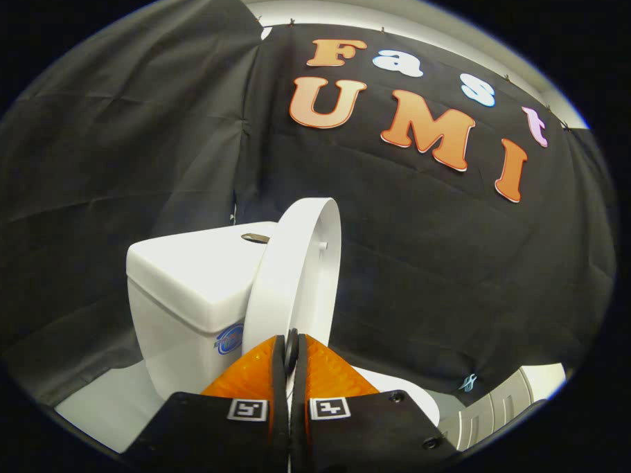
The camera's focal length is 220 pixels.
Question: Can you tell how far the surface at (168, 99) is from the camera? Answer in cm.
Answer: It's roughly 62.5cm from the lens.

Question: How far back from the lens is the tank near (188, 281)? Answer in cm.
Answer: The depth is 14.7cm.

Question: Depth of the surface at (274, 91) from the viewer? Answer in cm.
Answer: About 105.1cm from the camera.

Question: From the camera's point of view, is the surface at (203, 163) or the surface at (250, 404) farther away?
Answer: the surface at (203, 163)

